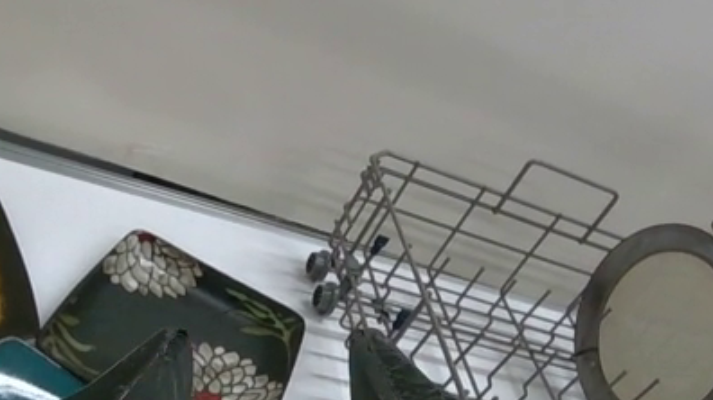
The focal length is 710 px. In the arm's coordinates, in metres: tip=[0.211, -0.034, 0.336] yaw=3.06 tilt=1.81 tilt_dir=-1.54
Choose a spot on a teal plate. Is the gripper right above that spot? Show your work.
Teal plate: at (4, 382)
Going straight down, the gripper lands: below the image
Error right in the image ≈ -0.073 m
Error up in the image ≈ 0.227 m
Image right, in the arm's axes = (cos(yaw), sin(yaw)) = (cos(3.06), sin(3.06)) = (-0.997, 0.082)
Image up, in the arm's axes = (-sin(yaw), cos(yaw)) = (-0.082, -0.997)
Move = error right × image right + error up × image up = -0.073 × (-0.997, 0.082) + 0.227 × (-0.082, -0.997) = (0.054, -0.232) m
Target = tip + move = (0.211, -0.034) + (0.054, -0.232) = (0.265, -0.266) m
Distance to move = √(0.054² + (-0.232)²) = 0.238 m
Lined up (within 0.02 m)? 0.238 ≥ 0.02, so no
